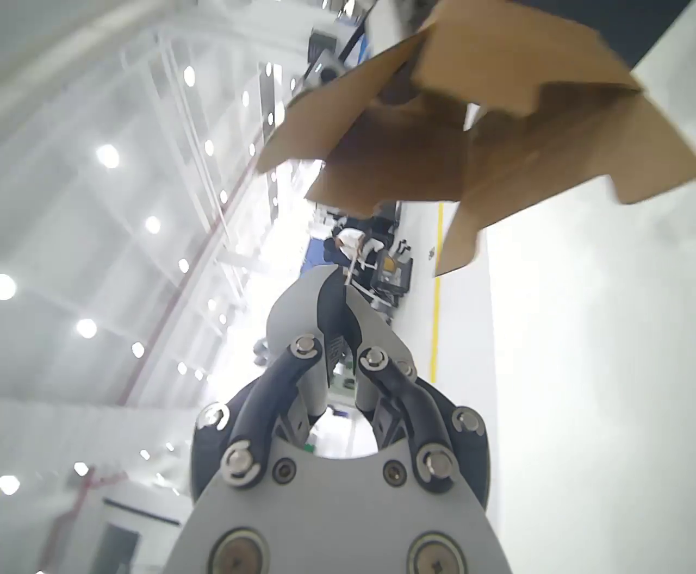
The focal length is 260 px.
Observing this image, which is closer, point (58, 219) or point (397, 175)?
point (397, 175)

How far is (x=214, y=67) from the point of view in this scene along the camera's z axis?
6681 millimetres

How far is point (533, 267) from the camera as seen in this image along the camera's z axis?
47.5 cm

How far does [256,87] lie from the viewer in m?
7.49

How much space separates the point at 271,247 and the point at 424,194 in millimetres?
8933

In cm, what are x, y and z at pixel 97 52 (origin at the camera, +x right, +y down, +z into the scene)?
(-392.8, -384.5, 366.6)

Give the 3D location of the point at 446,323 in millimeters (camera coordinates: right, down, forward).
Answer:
(847, 259, 2059)

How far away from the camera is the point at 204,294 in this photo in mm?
8236

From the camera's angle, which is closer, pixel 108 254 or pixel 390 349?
pixel 390 349

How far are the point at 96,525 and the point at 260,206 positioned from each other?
9.73 m

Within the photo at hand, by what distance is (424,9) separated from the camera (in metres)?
0.14

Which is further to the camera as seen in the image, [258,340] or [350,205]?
[258,340]

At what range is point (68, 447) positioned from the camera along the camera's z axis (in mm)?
5369

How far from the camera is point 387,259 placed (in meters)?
3.33

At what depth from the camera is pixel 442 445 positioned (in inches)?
2.52

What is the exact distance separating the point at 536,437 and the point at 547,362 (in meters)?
0.12

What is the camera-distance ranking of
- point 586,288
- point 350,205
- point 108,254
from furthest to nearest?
point 108,254 → point 586,288 → point 350,205

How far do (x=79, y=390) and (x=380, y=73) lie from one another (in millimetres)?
8975

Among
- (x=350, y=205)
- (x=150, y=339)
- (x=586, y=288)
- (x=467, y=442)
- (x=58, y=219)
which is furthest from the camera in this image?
(x=150, y=339)

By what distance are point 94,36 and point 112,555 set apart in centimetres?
1074.0

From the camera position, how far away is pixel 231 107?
24.284 ft

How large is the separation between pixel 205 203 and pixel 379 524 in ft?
30.48

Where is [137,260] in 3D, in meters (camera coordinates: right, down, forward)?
(-5.275, -0.796, 6.569)
